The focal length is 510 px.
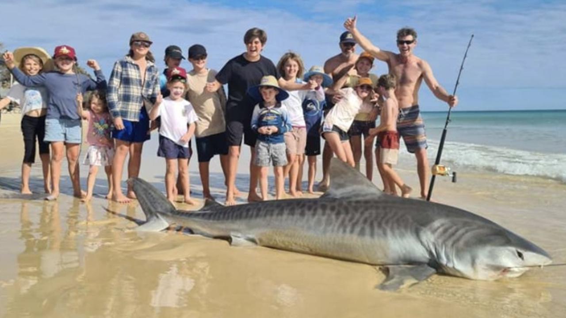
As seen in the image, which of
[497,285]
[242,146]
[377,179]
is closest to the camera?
[497,285]

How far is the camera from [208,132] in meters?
7.43

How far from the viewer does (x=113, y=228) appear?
545 centimetres

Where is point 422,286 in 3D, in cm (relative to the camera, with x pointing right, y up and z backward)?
(105, -97, -388)

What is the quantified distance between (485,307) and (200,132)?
192 inches

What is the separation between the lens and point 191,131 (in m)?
7.08

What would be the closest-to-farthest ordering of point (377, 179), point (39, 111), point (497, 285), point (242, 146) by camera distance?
point (497, 285)
point (39, 111)
point (377, 179)
point (242, 146)

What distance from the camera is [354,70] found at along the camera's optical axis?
8594 mm

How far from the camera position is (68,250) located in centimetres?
445

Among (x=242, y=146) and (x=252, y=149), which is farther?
(x=242, y=146)

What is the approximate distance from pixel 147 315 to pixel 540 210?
20.8 ft

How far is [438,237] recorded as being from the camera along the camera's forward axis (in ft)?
13.6

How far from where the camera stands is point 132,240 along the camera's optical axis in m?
4.94

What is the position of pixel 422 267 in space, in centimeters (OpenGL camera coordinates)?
(111, -86, -408)

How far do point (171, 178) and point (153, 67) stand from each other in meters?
1.65

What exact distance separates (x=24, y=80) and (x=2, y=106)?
55 centimetres

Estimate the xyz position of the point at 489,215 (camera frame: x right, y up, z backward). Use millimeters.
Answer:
(2770, -763, -6887)

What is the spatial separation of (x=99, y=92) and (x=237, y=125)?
2.04 metres

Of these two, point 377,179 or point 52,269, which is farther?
point 377,179

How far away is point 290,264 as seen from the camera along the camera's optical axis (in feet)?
14.2

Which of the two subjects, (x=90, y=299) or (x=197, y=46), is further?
(x=197, y=46)

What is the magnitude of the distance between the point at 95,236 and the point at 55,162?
8.33ft

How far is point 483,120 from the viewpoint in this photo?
65.1 metres
